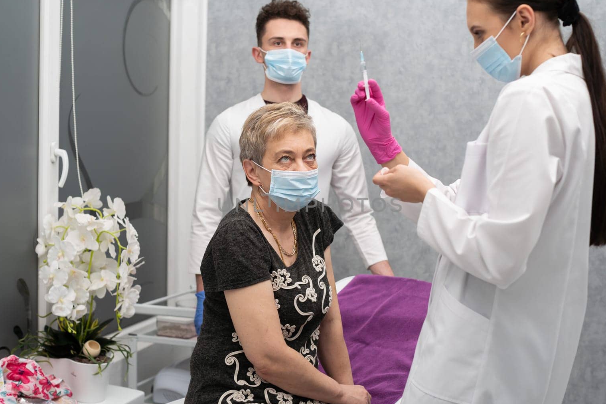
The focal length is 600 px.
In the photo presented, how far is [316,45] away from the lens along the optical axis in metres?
3.05

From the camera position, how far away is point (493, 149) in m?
1.12

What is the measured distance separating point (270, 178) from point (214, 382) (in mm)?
517

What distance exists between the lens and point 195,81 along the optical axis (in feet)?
10.5

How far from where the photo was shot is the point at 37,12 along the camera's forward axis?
2.20 m

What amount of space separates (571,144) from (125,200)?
7.26 feet

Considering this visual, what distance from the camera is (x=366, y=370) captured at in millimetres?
1853

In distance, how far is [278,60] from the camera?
97.8 inches

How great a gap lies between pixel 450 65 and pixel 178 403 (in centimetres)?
204

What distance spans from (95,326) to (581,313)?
1.61 meters

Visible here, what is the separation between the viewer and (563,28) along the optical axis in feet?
9.14

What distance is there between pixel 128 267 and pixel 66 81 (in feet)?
2.72

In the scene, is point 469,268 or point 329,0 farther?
point 329,0

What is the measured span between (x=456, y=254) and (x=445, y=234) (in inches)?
1.9

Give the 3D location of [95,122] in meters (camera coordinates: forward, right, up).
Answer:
(2.60, -0.89, 0.34)

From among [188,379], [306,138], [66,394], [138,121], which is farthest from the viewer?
[138,121]

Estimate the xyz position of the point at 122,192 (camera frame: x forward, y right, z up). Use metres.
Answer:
(2.81, -0.85, 0.05)

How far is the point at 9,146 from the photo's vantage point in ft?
6.86

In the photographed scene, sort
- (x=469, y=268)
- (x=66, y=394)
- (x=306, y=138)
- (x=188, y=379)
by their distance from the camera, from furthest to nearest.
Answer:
(x=188, y=379) → (x=66, y=394) → (x=306, y=138) → (x=469, y=268)

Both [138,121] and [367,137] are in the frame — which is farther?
[138,121]

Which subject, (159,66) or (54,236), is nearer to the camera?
(54,236)

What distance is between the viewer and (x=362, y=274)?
2.86 meters

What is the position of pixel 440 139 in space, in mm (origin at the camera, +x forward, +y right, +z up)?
(2990, 689, 312)
